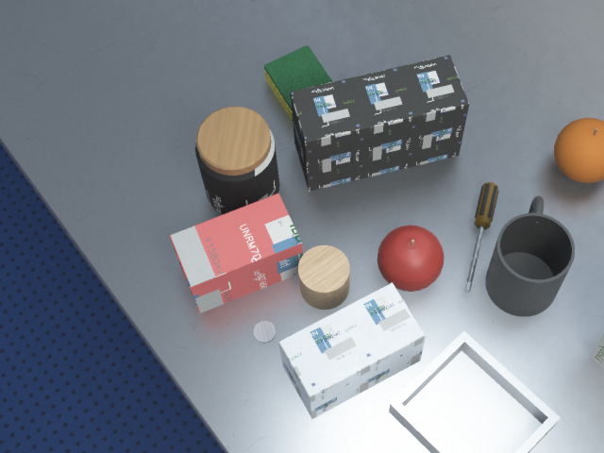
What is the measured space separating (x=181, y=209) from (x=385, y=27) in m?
0.33

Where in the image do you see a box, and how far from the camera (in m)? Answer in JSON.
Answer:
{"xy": [352, 350], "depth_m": 0.928}

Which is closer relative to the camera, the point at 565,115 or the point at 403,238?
the point at 403,238

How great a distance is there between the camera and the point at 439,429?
3.166 feet

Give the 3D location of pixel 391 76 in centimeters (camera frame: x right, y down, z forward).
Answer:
(9.2, -15.5, 102.7)

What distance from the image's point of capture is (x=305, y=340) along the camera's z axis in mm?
934

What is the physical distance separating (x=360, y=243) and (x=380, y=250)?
2.25 inches

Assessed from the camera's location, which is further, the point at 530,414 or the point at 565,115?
the point at 565,115

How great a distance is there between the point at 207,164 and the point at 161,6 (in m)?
0.31

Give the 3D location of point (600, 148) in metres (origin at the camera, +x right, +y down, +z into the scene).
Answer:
(0.310, -0.081, 1.029)

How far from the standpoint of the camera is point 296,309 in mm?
1030

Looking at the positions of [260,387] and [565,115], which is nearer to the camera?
[260,387]

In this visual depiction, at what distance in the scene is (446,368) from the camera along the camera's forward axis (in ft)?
3.25

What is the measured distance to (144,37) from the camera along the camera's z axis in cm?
119.2

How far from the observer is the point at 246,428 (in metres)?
0.98

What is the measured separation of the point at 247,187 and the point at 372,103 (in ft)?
0.50

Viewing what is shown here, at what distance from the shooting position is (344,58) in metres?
1.17

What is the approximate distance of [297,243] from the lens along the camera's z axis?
983mm
